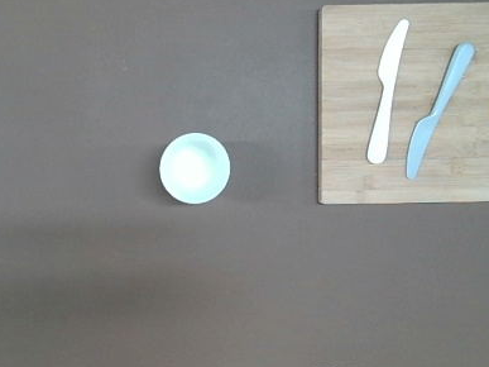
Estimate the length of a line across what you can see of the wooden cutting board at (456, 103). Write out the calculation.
Real span ≈ 23.8 cm
Edge pixels: (455, 4), (458, 200)
Span in the image = √((458 - 455)² + (200 - 4)²) = 196 px
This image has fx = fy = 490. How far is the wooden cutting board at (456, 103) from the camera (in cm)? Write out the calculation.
Distance = focal length · real span / span in the image = 490 · 23.8 / 196 = 59.5 cm
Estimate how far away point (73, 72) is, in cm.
59.9
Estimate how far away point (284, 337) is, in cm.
63.2
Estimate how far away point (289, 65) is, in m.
0.598
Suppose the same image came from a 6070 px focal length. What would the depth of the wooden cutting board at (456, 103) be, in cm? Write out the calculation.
Distance = focal length · real span / span in the image = 6070 · 23.8 / 196 = 737.1 cm
